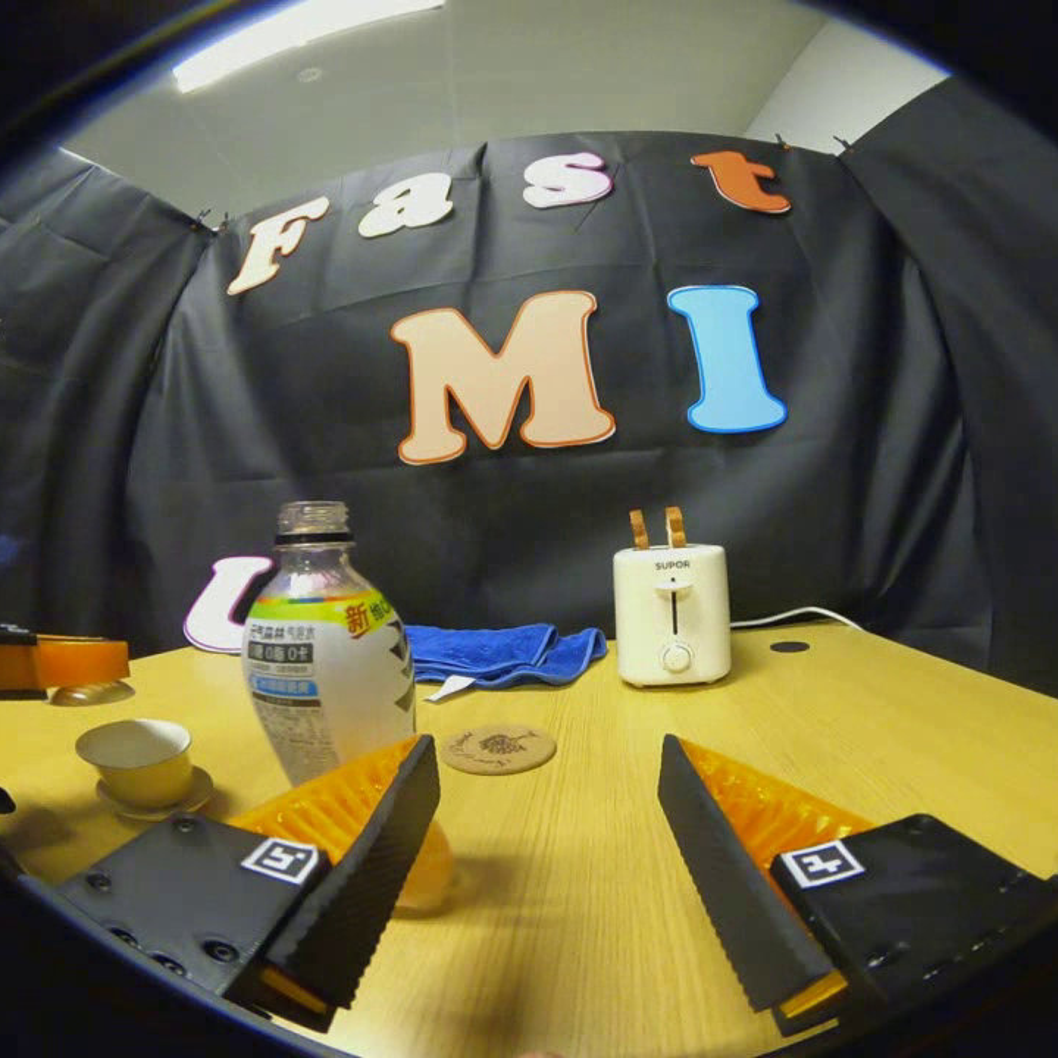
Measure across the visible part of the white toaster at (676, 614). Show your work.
Real size ≈ 12.2 cm
Edges: (614, 617), (727, 612)
Apparent size = √((727 - 614)² + (617 - 612)²) = 113 px
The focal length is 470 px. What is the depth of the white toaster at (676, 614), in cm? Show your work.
Distance = focal length · real size / apparent size = 470 · 12.2 / 113 = 50.7 cm
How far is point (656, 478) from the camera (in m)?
0.727
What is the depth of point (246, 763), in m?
0.301
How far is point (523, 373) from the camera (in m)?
0.749
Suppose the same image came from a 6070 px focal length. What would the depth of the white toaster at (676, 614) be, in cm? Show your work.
Distance = focal length · real size / apparent size = 6070 · 12.2 / 113 = 655.3 cm
